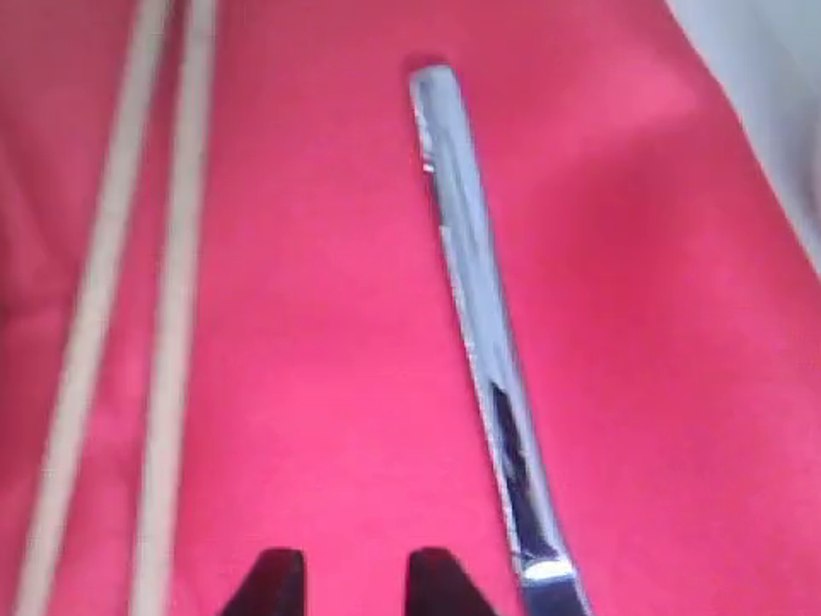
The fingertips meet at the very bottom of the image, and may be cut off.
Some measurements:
how far the cloth seen at 721,434 from gripper fingers
Reply in plain English.
Straight-line range from the fingertips to the cloth seen at 721,434: 3.5 in.
